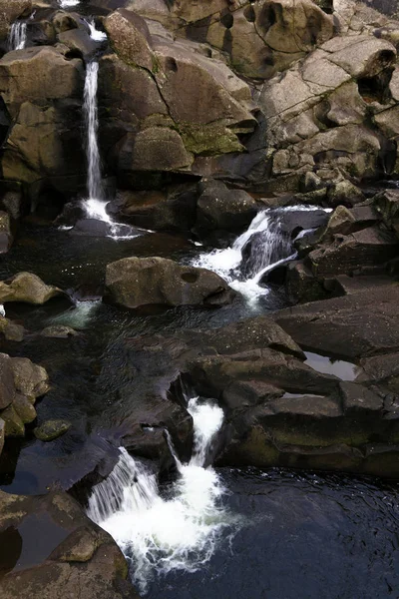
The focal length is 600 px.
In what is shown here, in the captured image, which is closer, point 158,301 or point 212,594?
point 212,594

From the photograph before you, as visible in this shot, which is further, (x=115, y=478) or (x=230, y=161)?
(x=230, y=161)

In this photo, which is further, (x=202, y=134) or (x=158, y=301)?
(x=202, y=134)

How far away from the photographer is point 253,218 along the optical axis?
21.4 meters

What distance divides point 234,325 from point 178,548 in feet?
19.8

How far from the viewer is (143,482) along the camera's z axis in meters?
11.4

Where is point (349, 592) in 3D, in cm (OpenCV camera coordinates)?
(248, 483, 991)

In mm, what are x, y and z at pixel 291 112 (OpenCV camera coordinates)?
(3770, -7641, 24516)

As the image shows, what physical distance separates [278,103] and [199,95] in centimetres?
374

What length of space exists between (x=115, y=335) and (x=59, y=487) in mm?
5935

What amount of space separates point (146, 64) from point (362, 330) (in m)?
13.7

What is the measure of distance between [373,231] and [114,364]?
9020 mm

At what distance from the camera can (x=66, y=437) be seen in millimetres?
11969

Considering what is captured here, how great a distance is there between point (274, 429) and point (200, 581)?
350cm

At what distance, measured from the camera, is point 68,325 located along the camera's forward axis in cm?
1628

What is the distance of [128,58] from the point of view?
22.3 metres

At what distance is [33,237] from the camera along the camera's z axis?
22000mm

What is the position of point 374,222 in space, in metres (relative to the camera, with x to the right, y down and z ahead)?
(5.43, -2.40, 18.61)

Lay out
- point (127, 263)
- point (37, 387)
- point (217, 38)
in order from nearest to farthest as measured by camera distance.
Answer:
point (37, 387) < point (127, 263) < point (217, 38)

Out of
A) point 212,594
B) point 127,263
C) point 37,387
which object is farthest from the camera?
point 127,263

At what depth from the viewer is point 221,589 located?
980 centimetres

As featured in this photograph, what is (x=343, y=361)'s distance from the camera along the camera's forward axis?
14469 millimetres

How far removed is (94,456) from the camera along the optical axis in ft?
37.3
